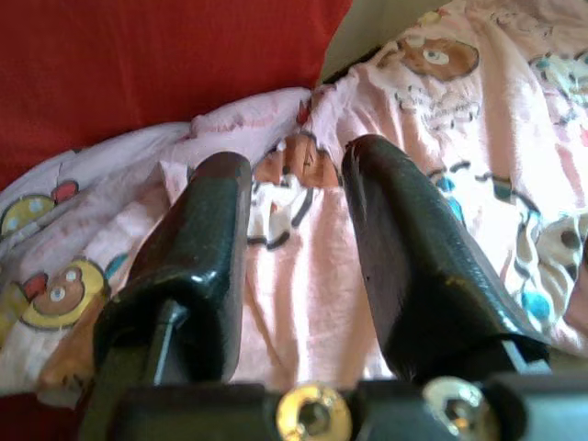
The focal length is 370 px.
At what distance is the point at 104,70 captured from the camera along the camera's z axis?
1.342 ft

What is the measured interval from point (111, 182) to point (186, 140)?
0.364ft

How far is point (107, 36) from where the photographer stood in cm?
37.6

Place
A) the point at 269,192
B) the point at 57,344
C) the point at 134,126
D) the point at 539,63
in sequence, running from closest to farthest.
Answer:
the point at 57,344, the point at 269,192, the point at 134,126, the point at 539,63

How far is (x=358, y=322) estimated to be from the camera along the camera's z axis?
35.2 cm

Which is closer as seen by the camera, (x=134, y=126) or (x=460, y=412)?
(x=460, y=412)

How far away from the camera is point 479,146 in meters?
0.572

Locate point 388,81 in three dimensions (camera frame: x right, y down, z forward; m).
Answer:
(0.190, -0.259, 0.702)

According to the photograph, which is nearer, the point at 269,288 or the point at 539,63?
the point at 269,288

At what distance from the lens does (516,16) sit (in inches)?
35.98

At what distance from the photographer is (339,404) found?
0.187 feet

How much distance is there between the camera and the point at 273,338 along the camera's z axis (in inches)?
13.93

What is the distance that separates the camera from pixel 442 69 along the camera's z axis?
0.744 meters

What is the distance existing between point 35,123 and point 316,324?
1.231ft

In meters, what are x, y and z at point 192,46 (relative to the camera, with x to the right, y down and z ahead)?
(-0.118, -0.209, 0.453)

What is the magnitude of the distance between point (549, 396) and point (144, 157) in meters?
0.502

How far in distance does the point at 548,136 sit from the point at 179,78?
58.9cm

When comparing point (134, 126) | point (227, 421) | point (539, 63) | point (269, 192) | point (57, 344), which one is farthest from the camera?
point (539, 63)

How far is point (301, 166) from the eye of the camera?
20.69 inches

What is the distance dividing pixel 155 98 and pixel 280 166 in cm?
19.1

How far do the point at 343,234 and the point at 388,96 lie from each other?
1.187 ft

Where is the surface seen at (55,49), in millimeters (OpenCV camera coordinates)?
(-224, -161, 355)

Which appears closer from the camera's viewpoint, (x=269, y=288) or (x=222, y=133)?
(x=269, y=288)
